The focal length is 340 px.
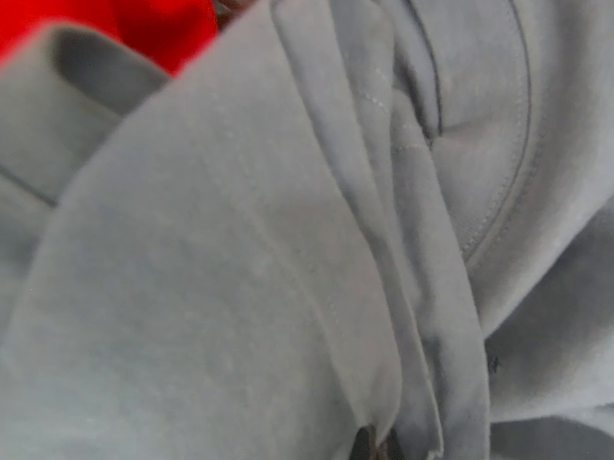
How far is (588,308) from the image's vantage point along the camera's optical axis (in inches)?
2.94

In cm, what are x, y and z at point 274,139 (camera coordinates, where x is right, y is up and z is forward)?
(-0.7, 1.9, 8.4)

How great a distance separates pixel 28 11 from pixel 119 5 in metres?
0.020

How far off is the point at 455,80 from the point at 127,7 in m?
0.089

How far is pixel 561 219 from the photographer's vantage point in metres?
0.073

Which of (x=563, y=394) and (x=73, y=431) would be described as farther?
(x=73, y=431)

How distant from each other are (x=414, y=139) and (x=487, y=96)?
0.023 meters

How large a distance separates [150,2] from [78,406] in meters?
0.103

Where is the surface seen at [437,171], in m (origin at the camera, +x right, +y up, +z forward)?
(0.037, 0.015, 0.091)

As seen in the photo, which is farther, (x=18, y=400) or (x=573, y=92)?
(x=18, y=400)

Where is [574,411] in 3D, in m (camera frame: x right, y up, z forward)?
(0.077, -0.050, 0.083)

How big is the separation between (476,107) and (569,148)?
26mm

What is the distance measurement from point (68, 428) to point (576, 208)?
0.143 meters

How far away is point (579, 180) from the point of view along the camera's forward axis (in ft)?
0.230

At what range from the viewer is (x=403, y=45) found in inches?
3.76

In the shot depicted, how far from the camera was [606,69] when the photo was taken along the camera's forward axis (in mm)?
67

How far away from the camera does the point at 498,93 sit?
85 millimetres

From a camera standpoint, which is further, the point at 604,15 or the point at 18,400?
the point at 18,400

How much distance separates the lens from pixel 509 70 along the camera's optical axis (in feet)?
0.274

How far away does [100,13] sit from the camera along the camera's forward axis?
9.8 centimetres

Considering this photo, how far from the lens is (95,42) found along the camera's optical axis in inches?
3.41
